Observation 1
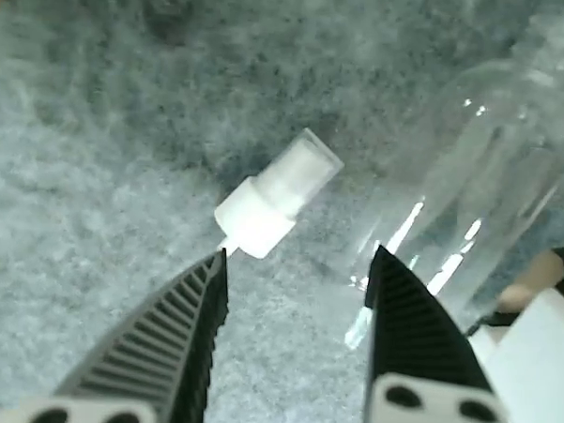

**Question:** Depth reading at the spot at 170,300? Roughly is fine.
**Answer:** 107 mm

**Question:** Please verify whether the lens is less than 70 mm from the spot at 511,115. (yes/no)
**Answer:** no

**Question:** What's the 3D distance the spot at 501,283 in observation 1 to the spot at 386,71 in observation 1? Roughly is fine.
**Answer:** 102 mm

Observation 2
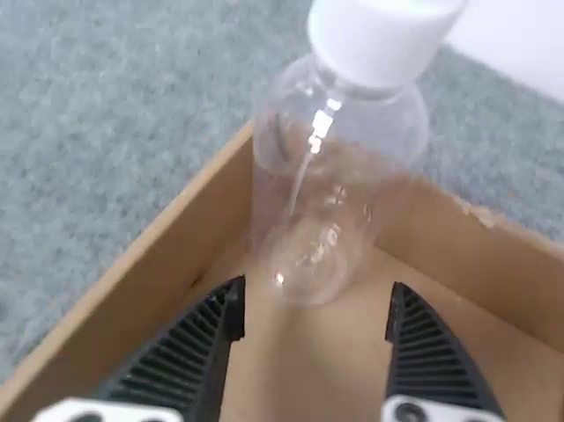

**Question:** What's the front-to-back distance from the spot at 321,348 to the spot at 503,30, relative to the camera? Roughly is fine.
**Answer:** 75 mm

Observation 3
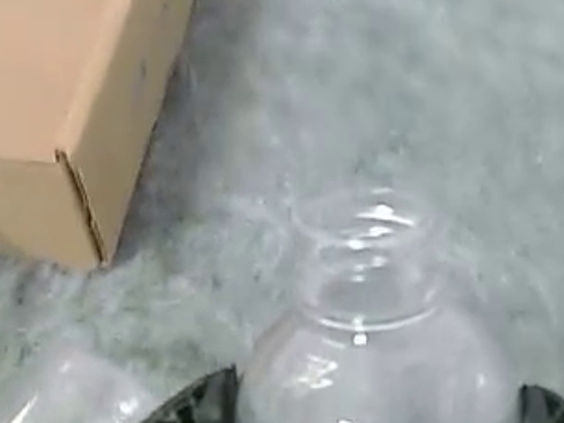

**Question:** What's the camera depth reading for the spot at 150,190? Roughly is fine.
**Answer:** 255 mm

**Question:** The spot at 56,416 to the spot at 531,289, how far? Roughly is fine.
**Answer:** 136 mm

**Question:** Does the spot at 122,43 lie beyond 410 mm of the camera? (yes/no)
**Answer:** no

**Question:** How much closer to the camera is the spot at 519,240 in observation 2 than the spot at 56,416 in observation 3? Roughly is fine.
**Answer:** 78 mm

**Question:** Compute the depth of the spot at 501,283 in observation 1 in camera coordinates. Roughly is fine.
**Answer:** 177 mm

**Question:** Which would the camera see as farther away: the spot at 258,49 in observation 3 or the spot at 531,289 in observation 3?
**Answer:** the spot at 258,49 in observation 3

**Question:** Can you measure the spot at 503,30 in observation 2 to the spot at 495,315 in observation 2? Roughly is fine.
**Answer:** 169 mm

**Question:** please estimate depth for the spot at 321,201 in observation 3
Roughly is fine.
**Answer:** 254 mm

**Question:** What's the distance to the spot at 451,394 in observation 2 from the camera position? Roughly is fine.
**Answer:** 71 mm

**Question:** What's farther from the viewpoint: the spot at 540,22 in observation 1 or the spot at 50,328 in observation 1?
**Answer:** the spot at 50,328 in observation 1

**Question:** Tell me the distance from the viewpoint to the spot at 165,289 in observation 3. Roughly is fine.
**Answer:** 237 mm

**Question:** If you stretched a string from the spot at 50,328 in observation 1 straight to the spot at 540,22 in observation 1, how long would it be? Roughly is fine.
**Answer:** 212 mm

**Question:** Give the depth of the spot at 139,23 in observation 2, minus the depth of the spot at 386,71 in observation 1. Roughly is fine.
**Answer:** 103 mm

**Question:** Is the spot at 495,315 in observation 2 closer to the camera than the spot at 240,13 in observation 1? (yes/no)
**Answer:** no

